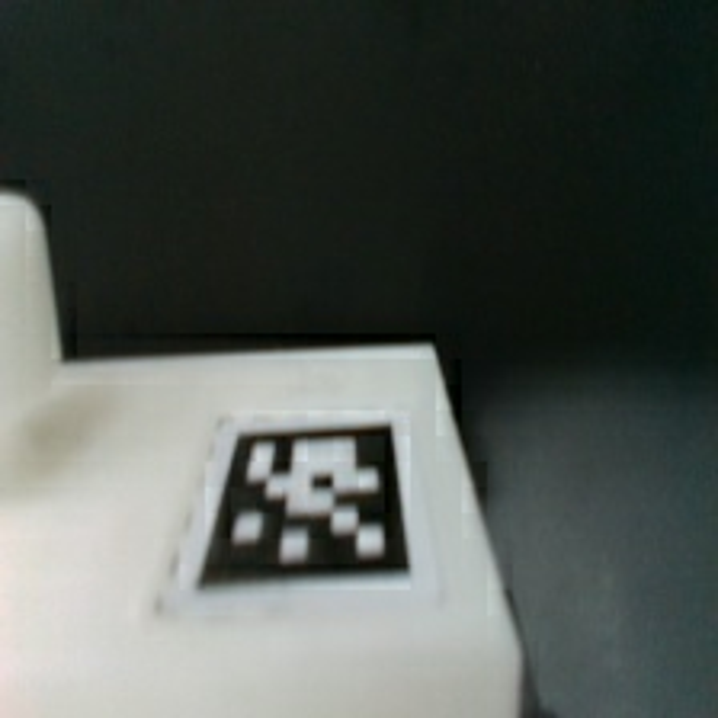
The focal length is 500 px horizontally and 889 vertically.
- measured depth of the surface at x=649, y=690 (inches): 3.7
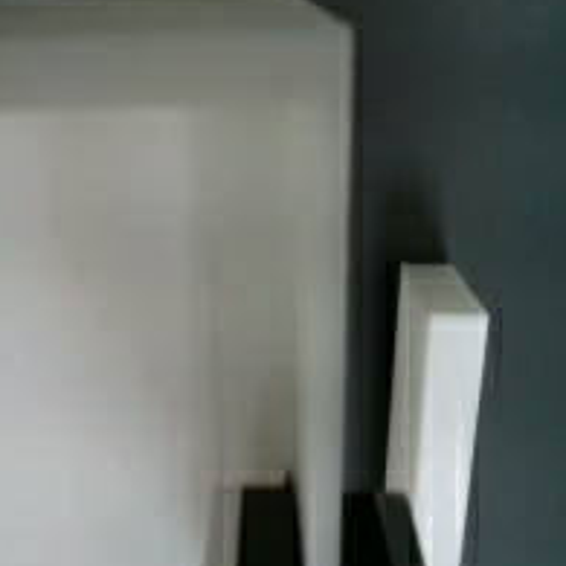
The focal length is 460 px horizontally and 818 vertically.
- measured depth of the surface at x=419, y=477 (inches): 6.7
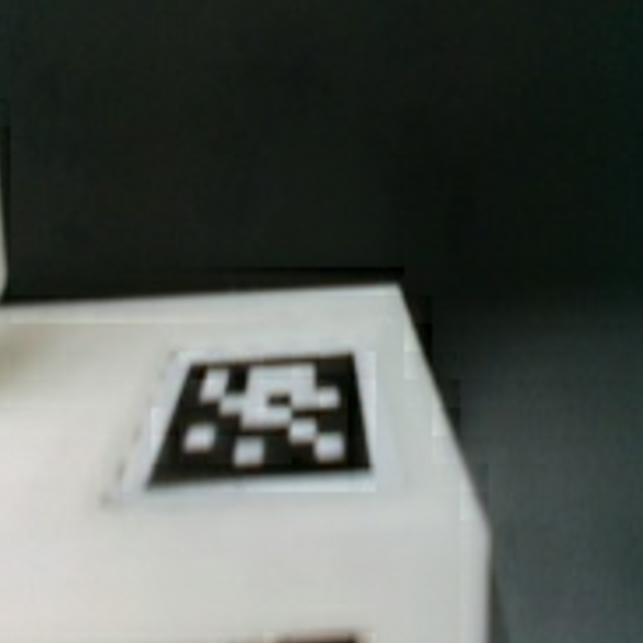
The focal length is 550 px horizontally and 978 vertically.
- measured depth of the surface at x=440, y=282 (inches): 3.4
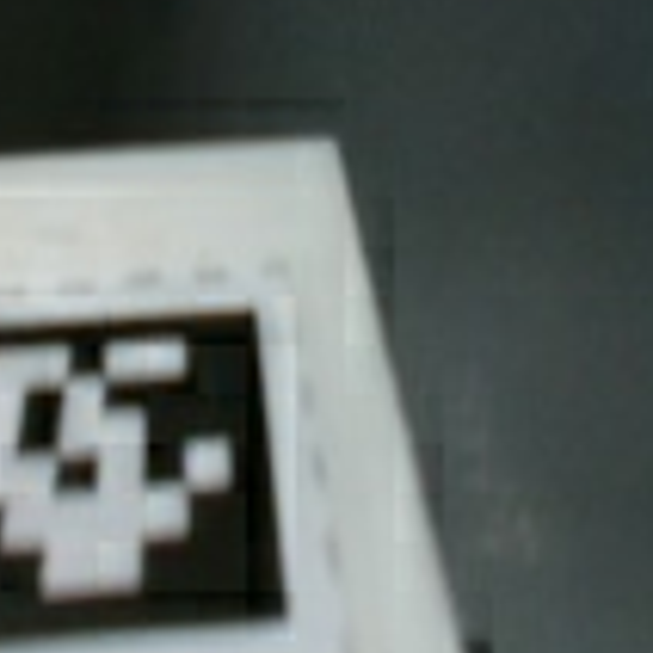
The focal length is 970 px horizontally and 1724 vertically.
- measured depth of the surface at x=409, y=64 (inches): 5.2
